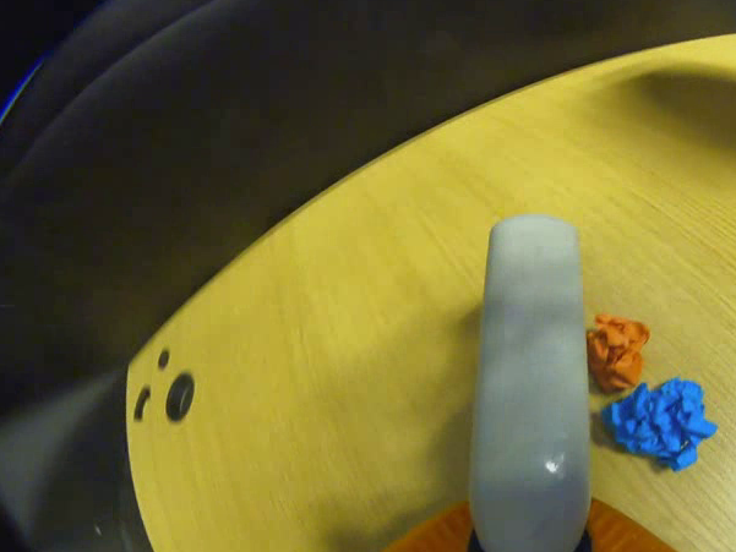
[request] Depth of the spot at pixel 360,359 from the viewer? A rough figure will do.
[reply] Roughly 23 cm
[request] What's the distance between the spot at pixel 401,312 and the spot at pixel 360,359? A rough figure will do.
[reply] Roughly 4 cm
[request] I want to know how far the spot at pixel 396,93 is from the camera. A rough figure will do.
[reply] Roughly 30 cm
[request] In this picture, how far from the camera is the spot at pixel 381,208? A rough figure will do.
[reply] Roughly 31 cm
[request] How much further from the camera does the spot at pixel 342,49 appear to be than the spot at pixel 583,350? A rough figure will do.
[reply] Roughly 14 cm
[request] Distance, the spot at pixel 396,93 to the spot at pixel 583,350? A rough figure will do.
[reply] Roughly 28 cm
